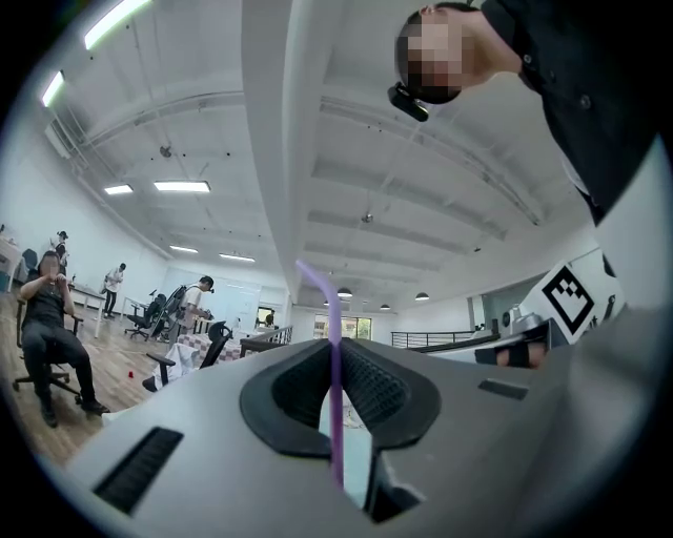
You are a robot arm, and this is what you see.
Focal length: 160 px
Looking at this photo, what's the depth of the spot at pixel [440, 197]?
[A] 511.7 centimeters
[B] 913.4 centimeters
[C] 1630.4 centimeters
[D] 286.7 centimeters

D

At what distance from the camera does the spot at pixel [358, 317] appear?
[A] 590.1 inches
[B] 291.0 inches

B

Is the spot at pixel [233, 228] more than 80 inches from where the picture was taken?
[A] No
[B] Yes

B

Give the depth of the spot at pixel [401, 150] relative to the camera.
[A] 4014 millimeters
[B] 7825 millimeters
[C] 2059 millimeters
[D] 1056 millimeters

C

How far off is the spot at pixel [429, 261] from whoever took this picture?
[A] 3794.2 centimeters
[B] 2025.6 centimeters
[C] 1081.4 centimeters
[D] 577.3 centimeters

D

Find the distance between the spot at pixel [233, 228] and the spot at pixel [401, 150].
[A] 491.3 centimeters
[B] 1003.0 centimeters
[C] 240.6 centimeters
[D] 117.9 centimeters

A

